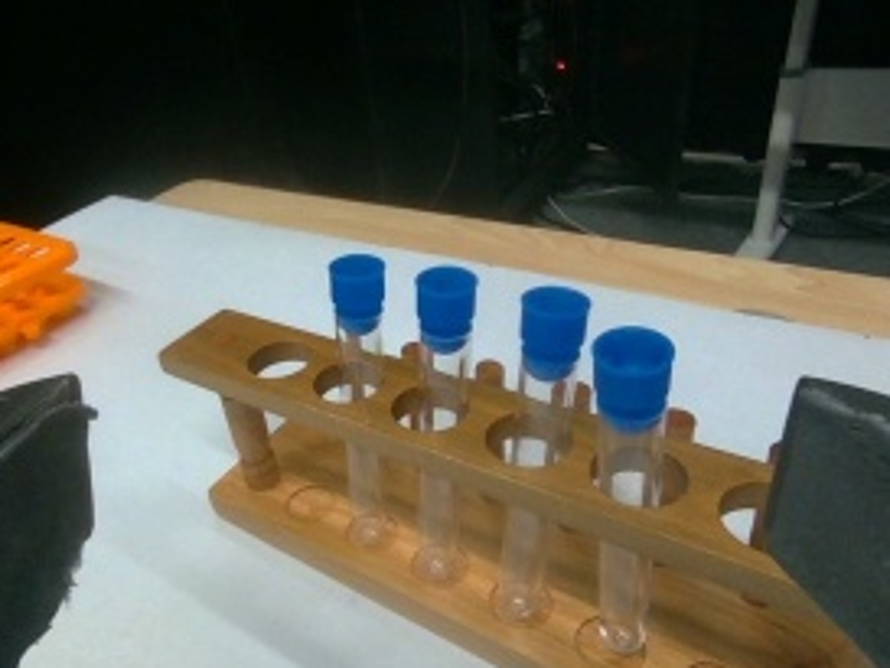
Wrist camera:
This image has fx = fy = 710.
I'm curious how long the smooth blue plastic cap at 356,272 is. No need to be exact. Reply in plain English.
The estimated length of the smooth blue plastic cap at 356,272 is 2 cm.
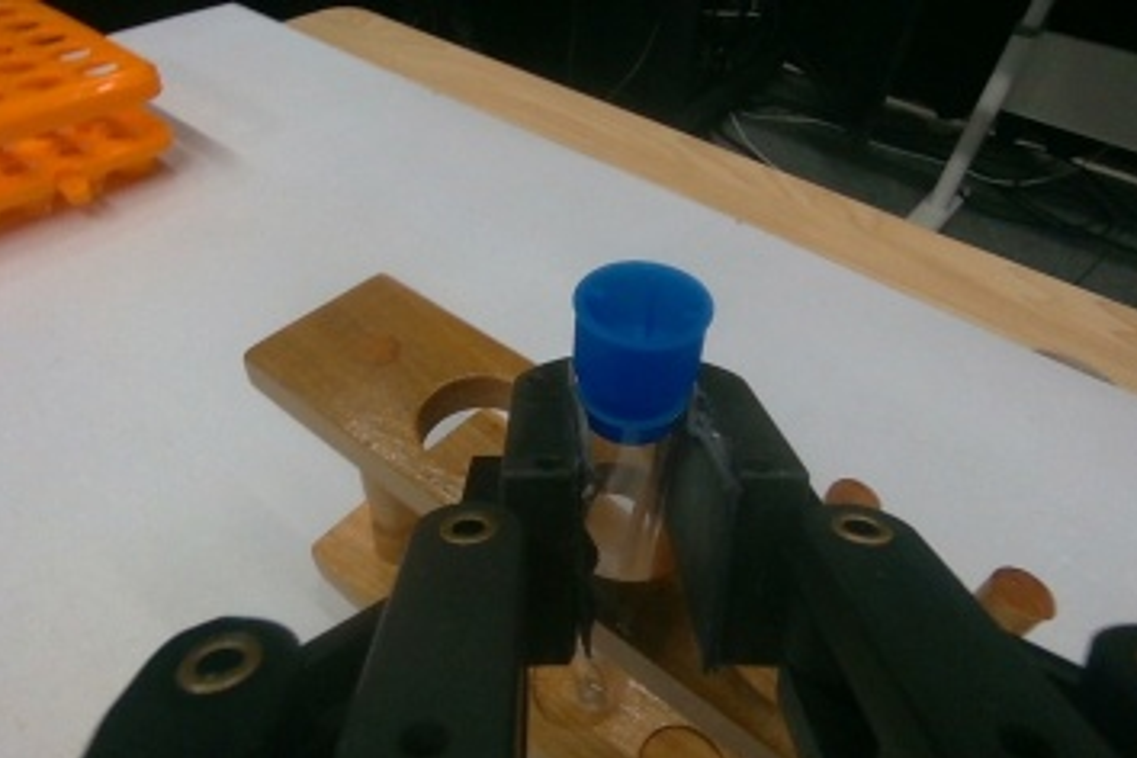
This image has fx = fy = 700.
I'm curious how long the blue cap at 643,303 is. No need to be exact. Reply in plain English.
The estimated length of the blue cap at 643,303 is 2 cm.
